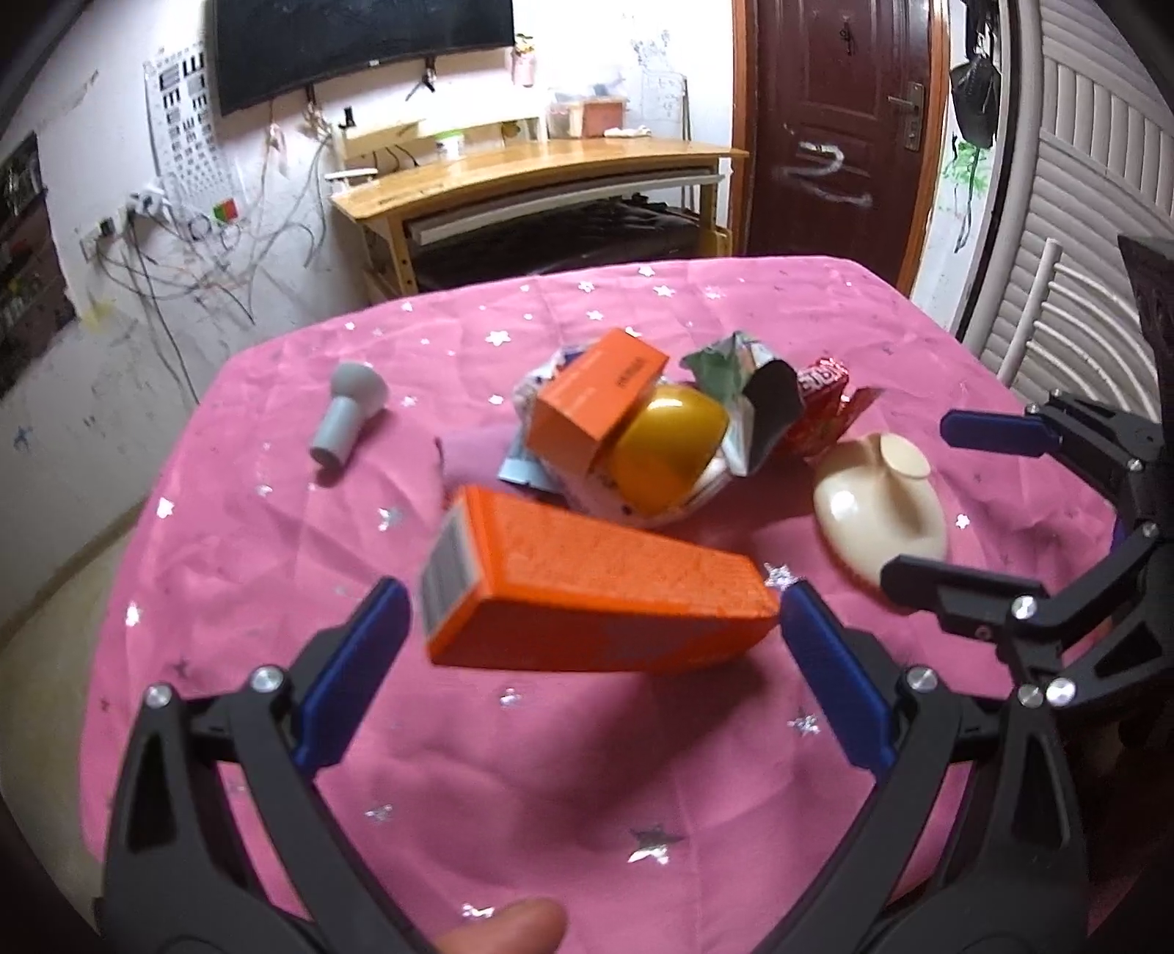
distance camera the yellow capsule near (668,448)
12.6 centimetres
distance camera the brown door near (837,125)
117.2 centimetres
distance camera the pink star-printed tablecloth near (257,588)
14.3 centimetres
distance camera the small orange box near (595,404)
13.3 centimetres
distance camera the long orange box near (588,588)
7.7 centimetres
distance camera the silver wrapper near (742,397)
13.7 centimetres
